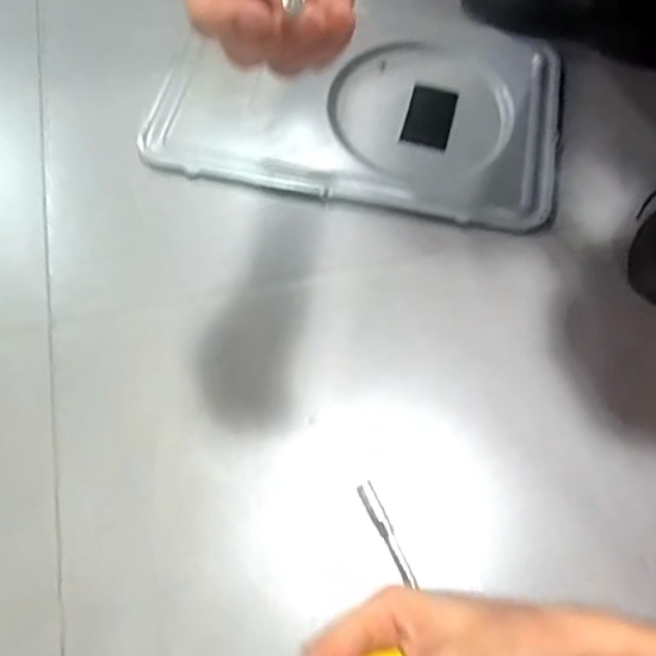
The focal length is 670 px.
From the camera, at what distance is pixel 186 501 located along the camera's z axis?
597 millimetres

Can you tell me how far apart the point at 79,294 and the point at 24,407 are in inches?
4.77

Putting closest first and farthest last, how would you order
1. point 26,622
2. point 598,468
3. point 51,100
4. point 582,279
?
point 26,622 → point 598,468 → point 582,279 → point 51,100

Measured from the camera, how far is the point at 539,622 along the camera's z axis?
288 millimetres

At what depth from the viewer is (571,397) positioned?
0.640 meters

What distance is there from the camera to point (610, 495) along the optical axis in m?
0.606

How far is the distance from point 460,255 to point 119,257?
0.352 meters

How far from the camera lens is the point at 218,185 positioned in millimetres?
725

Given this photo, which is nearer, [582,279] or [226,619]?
[226,619]

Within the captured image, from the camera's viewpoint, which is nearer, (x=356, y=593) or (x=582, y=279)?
(x=356, y=593)

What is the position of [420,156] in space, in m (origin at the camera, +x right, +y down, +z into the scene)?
(0.105, -0.194, 0.748)

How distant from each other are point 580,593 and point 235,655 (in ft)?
0.955

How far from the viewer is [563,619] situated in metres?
0.290

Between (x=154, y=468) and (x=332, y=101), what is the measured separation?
0.441 metres

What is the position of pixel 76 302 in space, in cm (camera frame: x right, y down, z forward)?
(-24.7, -2.6, 67.0)

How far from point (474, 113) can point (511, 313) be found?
0.256m

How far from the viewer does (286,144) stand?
2.441ft

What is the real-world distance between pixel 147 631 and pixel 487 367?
37.6 centimetres

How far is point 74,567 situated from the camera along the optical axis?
1.876 ft

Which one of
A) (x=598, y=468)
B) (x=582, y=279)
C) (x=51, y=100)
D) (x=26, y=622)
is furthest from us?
(x=51, y=100)

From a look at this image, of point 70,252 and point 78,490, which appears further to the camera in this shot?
point 70,252

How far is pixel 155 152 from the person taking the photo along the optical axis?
0.732 meters

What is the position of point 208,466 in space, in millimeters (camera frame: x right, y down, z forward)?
(-107, 124, 609)
